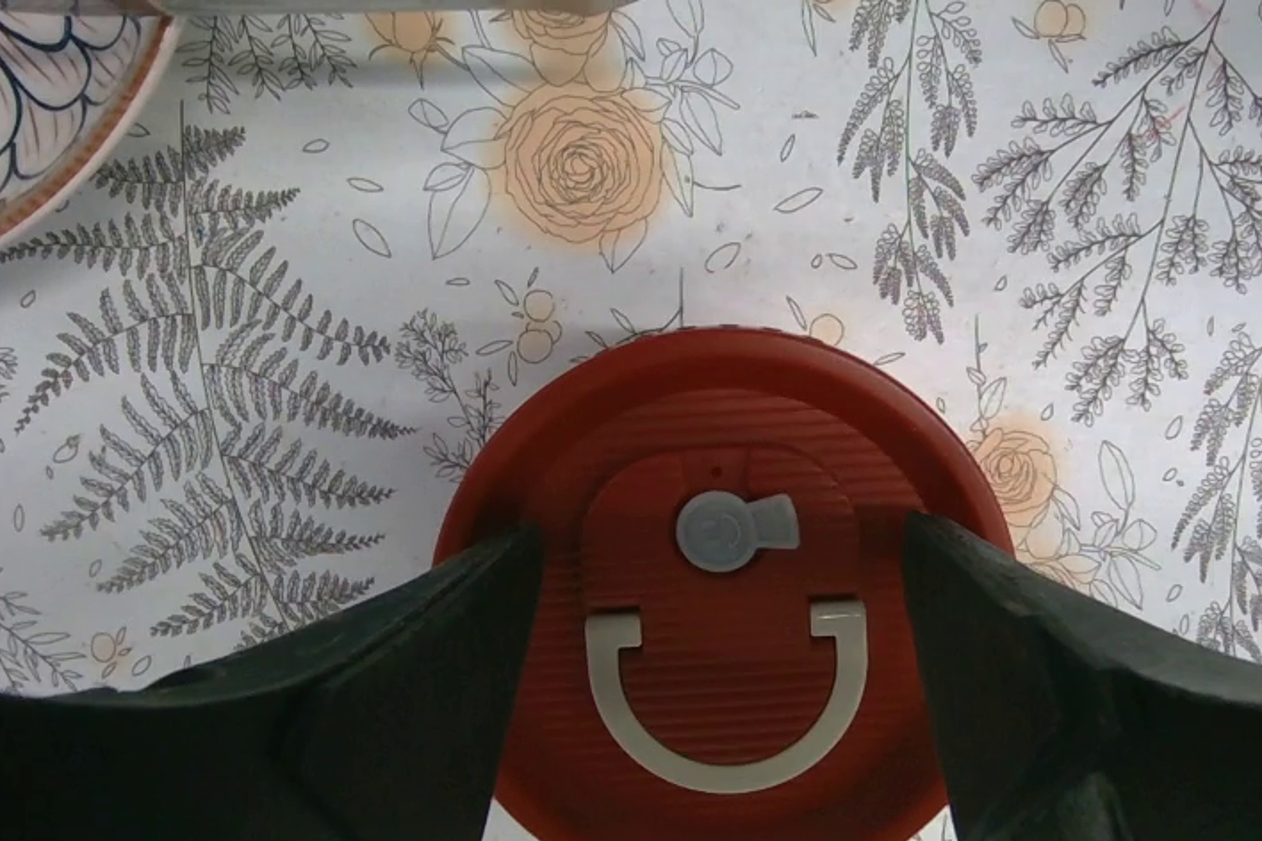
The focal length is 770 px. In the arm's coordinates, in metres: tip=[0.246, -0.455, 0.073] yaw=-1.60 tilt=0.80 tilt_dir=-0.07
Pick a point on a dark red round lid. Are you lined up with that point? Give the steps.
Dark red round lid: pixel (717, 464)
Where the gripper would land if it went straight down: (723, 532)
Gap right in the image ≈ -0.001 m
Gap up in the image ≈ 0.013 m
Image right, in the arm's axes = (cos(yaw), sin(yaw)) = (cos(-1.60), sin(-1.60)) = (-0.029, -1.000)
Image up, in the arm's axes = (-sin(yaw), cos(yaw)) = (1.000, -0.029)
Move = gap right · image right + gap up · image up = -0.001 · (-0.029, -1.000) + 0.013 · (1.000, -0.029) = (0.013, 0.001) m
Target = tip + move = (0.246, -0.455) + (0.013, 0.001) = (0.259, -0.454) m
Distance to move = √(0.013² + 0.001²) = 0.013 m
Lined up (within 0.02 m)? 0.013 < 0.02, so yes
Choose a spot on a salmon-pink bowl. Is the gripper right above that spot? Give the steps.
Salmon-pink bowl: pixel (66, 70)
Where the gripper would land if it went straight down: (723, 532)
Gap right in the image ≈ -0.153 m
Gap up in the image ≈ 0.101 m
Image right, in the arm's axes = (cos(yaw), sin(yaw)) = (cos(-1.60), sin(-1.60)) = (-0.029, -1.000)
Image up, in the arm's axes = (-sin(yaw), cos(yaw)) = (1.000, -0.029)
Move = gap right · image right + gap up · image up = -0.153 · (-0.029, -1.000) + 0.101 · (1.000, -0.029) = (0.105, 0.150) m
Target = tip + move = (0.246, -0.455) + (0.105, 0.150) = (0.351, -0.305) m
Distance to move = √(0.105² + 0.150²) = 0.183 m
Lined up (within 0.02 m)? 0.183 ≥ 0.02, so no
